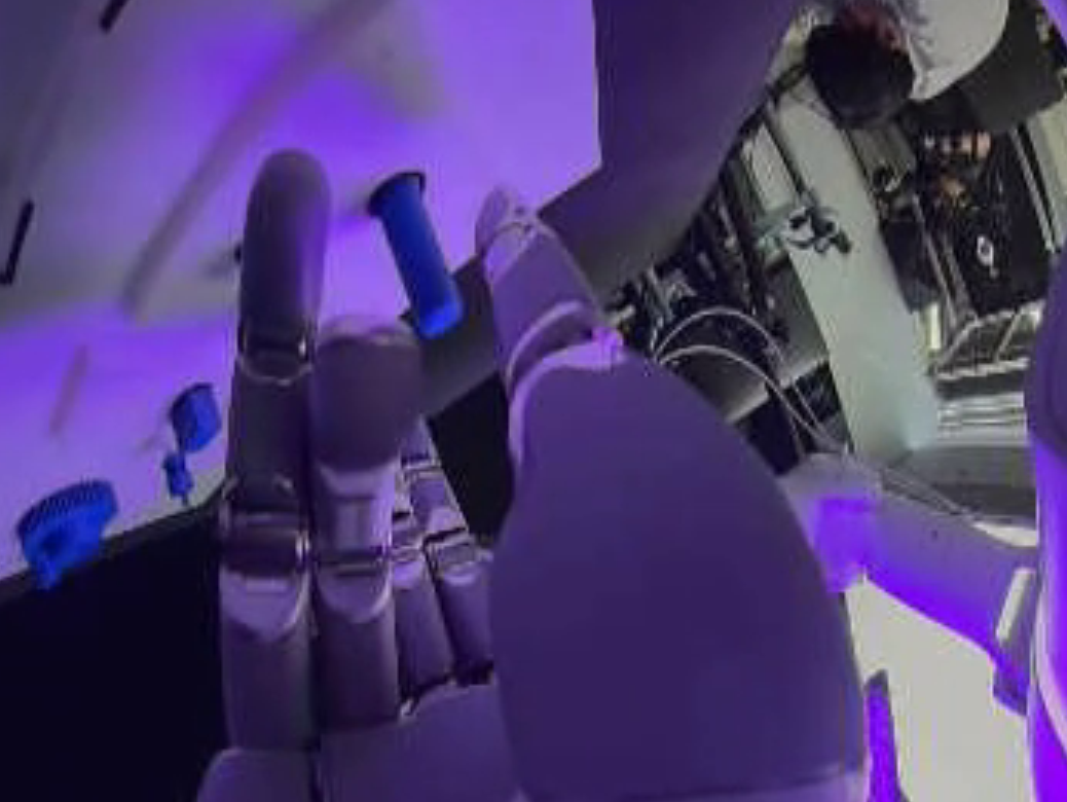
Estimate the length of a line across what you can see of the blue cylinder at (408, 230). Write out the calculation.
Physical span ≈ 4.8 cm
Endpoints: (391, 176), (440, 332)
Apparent span = sqrt((440 - 391)^2 + (332 - 176)^2) = 164 px
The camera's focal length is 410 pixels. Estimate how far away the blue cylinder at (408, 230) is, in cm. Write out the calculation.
Depth = focal length * physical span / apparent span = 410 * 4.8 / 164 = 12.0 cm
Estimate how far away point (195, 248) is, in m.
0.09
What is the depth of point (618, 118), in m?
0.18
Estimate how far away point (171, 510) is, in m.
0.26
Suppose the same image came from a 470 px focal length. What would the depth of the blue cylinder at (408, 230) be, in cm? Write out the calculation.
Depth = focal length * physical span / apparent span = 470 * 4.8 / 164 = 13.8 cm
